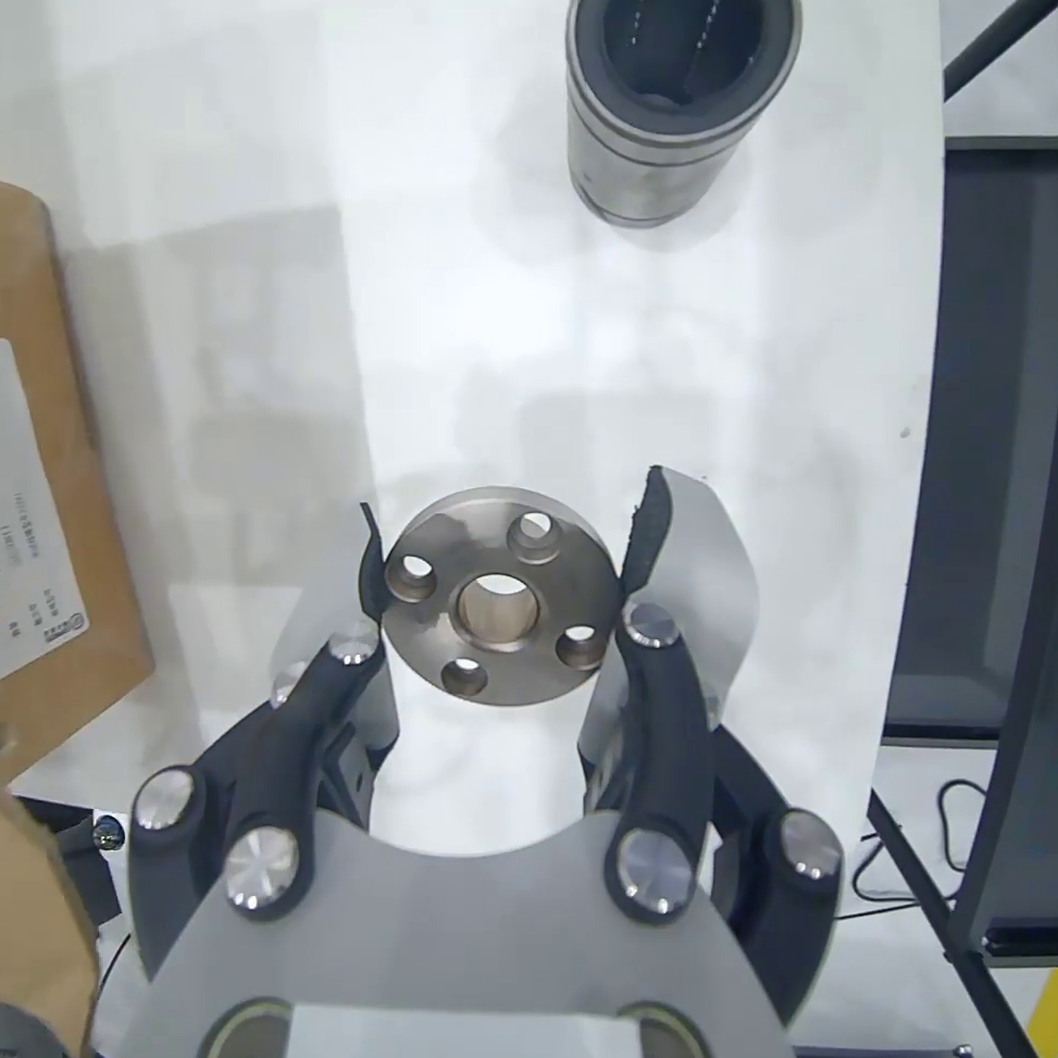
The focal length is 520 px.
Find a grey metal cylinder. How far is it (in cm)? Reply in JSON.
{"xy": [680, 50], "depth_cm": 12.7}
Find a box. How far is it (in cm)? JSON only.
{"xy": [3, 648], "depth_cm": 18.9}
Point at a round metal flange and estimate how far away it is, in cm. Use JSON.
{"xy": [535, 572], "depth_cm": 10.9}
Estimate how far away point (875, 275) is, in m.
0.167
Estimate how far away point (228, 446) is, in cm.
22.9
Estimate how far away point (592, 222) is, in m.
0.180
